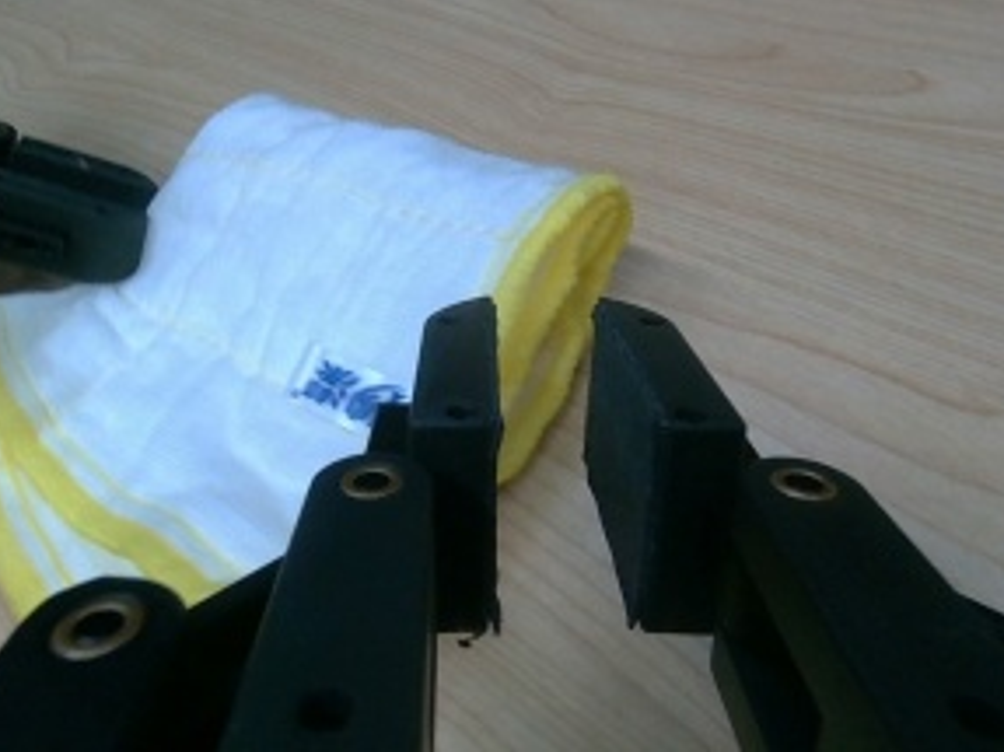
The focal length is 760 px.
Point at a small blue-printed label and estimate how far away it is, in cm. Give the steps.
Pixel: (341, 389)
Edge pixels: (335, 418), (360, 368)
Span in the image = sqrt((360 - 335)^2 + (418 - 368)^2) = 56 px
Actual span: about 1.1 cm
Distance from the camera = focal length * actual span / span in the image = 760 * 1.1 / 56 = 14.9 cm
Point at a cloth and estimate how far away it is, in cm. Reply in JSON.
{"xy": [141, 407], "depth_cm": 17.4}
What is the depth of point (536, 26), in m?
0.266
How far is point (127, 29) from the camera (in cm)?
35.0
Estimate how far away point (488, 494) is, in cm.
7.7
